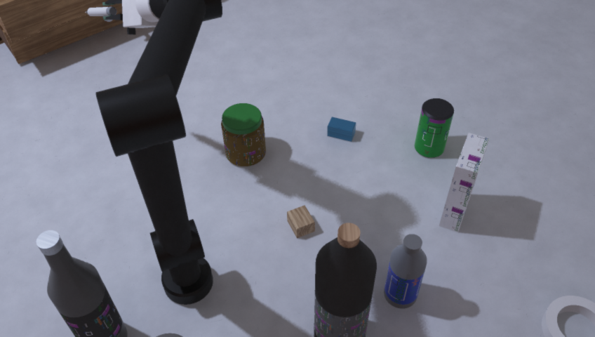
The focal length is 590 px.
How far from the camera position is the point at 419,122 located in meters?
1.245

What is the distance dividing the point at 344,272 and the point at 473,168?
0.362 m

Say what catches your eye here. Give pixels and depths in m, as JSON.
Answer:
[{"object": "can", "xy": [433, 127], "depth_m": 1.216}, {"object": "block", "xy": [341, 129], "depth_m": 1.305}]

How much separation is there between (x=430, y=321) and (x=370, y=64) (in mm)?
715

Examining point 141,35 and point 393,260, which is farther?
point 141,35

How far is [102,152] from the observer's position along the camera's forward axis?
131.3 centimetres

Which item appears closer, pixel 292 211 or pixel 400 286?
pixel 400 286

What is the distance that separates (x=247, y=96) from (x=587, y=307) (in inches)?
33.66

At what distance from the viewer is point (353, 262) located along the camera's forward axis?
800 mm

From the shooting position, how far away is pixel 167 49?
0.680 metres

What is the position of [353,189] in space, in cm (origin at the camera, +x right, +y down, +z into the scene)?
(11.7, 4.3, 123.4)

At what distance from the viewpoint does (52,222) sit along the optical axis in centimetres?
118.7

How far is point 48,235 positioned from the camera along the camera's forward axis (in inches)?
31.46

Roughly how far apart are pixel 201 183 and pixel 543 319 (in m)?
0.710

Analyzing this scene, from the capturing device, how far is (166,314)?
1.050 m

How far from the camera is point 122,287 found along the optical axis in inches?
42.77

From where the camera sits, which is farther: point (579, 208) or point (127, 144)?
point (579, 208)

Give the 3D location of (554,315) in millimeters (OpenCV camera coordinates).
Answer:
(443, 253, 1013)
